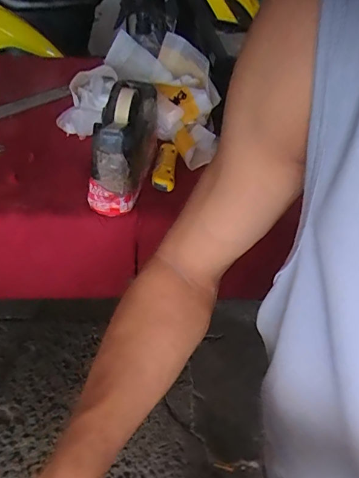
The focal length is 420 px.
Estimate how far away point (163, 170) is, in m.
0.632
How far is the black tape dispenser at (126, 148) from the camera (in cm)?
58.6
